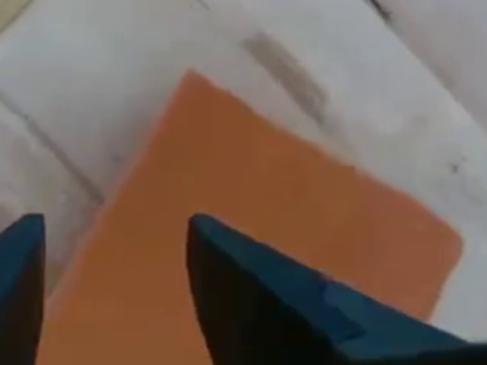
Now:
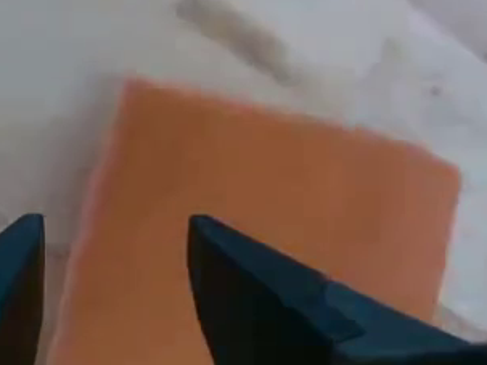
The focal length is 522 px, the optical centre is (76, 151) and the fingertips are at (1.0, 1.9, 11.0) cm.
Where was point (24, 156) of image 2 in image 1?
[98, 118]
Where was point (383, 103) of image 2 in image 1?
[404, 166]
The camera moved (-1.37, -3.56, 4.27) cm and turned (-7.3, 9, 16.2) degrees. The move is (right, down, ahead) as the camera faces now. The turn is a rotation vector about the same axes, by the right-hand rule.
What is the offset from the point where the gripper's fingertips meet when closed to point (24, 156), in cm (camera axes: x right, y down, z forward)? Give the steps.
In image 1: (98, 118)
Lens distortion: small
Corrected for the turn = (98, 118) rotated by (7.3, -9, -16.2) degrees = (-4, 57)
Disparity in y = 57 - 156 = -99 px
Pixels from centre = 57 - 151 = -94 px
Depth = (focal length * move down - pixels from centre * move ahead) / disparity = (522 * (-3.56) - (-94) * 4.27) / (-99) = (-1858.32 - (-401.38)) / (-99) = -1456.94 / (-99) = 14.7 cm
Right of the camera = (x - centre x) * depth / focal length = (24 - 76) * 14.7 / 522 = -1.5 cm
Down from the camera = (y - centre y) * depth / focal length = (156 - 151) * 14.7 / 522 = 0.1 cm
From the fingertips = (right, down, depth) - fingertips = (-1.5, 0.1, 14.7) - (1.0, 1.9, 11.0) = (-2.5, -1.8, 3.7) cm
Is that point where the fingertips would close? no
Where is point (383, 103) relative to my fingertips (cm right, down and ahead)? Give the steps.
In image 1: (404, 166)
Lens distortion: small
Corrected for the turn = (404, 166) rotated by (7.3, -9, -16.2) degrees = (287, 26)
Disparity in x = 287 - 383 = -96 px
Pixels from centre = 287 - 76 = 211 px
Depth = (focal length * move right - pixels from centre * move ahead) / disparity = (522 * (-1.37) - 211 * 4.27) / (-96) = (-715.14 - 900.97) / (-96) = -1616.11 / (-96) = 16.8 cm
Right of the camera = (x - centre x) * depth / focal length = (383 - 76) * 16.8 / 522 = 9.9 cm
Down from the camera = (y - centre y) * depth / focal length = (103 - 151) * 16.8 / 522 = -1.5 cm
From the fingertips = (right, down, depth) - fingertips = (9.9, -1.5, 16.8) - (1.0, 1.9, 11.0) = (8.9, -3.4, 5.8) cm
Is that point where the fingertips would close? no
